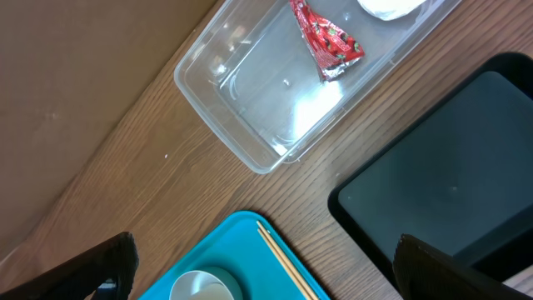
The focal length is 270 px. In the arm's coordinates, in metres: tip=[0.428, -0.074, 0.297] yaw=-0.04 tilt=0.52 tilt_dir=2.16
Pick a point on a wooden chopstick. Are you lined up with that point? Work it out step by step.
Wooden chopstick: pixel (296, 280)
Going straight down, the gripper lands at: (333, 170)
Offset right in the picture ~ -0.048 m
Offset up in the picture ~ -0.165 m
Picture right, in the arm's axes = (cos(yaw), sin(yaw)) = (cos(-0.04), sin(-0.04)) = (0.999, -0.040)
Picture up, in the arm's axes = (-sin(yaw), cos(yaw)) = (0.040, 0.999)
Move = offset right * picture right + offset up * picture up = -0.048 * (0.999, -0.040) + (-0.165) * (0.040, 0.999) = (-0.055, -0.163) m
Goal = tip + move = (0.428, -0.074) + (-0.055, -0.163) = (0.373, -0.237) m
Length of the move = sqrt((-0.055)**2 + (-0.163)**2) = 0.172 m
Lined up (within 0.02 m)? 0.172 >= 0.02, so no
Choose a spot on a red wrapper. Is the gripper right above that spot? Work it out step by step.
Red wrapper: pixel (336, 49)
Going straight down, the gripper lands at: (333, 170)
Offset right in the picture ~ 0.004 m
Offset up in the picture ~ 0.164 m
Picture right, in the arm's axes = (cos(yaw), sin(yaw)) = (cos(-0.04), sin(-0.04)) = (0.999, -0.040)
Picture up, in the arm's axes = (-sin(yaw), cos(yaw)) = (0.040, 0.999)
Move = offset right * picture right + offset up * picture up = 0.004 * (0.999, -0.040) + 0.164 * (0.040, 0.999) = (0.011, 0.164) m
Goal = tip + move = (0.428, -0.074) + (0.011, 0.164) = (0.439, 0.090) m
Length of the move = sqrt(0.011**2 + 0.164**2) = 0.164 m
Lined up (within 0.02 m)? 0.164 >= 0.02, so no
